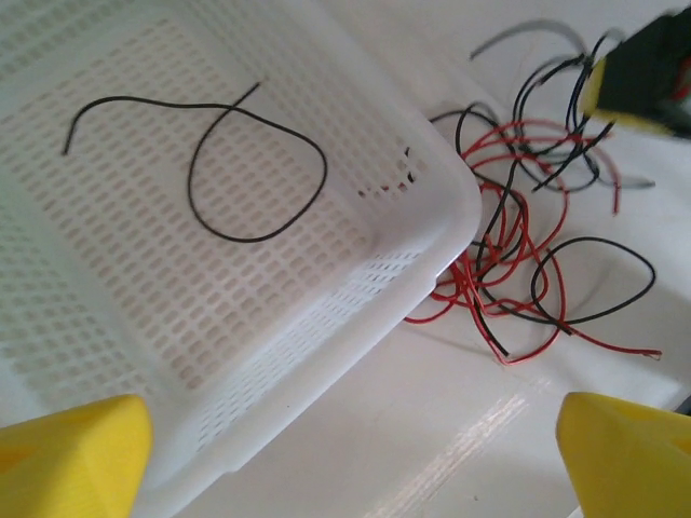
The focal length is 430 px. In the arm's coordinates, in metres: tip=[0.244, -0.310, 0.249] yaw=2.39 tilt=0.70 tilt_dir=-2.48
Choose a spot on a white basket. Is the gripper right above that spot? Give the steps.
White basket: pixel (123, 299)
Where the gripper would land: (321, 386)
Offset right in the picture ≈ -0.137 m
Offset up in the picture ≈ 0.056 m
Picture right, in the arm's axes = (cos(yaw), sin(yaw)) = (cos(2.39), sin(2.39)) = (-0.731, 0.683)
Picture up, in the arm's axes = (-sin(yaw), cos(yaw)) = (-0.683, -0.731)
Move = offset right × picture right + offset up × picture up = -0.137 × (-0.731, 0.683) + 0.056 × (-0.683, -0.731) = (0.062, -0.135) m
Target = tip + move = (0.244, -0.310) + (0.062, -0.135) = (0.306, -0.445) m
Distance to move = √(0.062² + (-0.135)²) = 0.149 m
Lined up (within 0.02 m)? 0.149 ≥ 0.02, so no
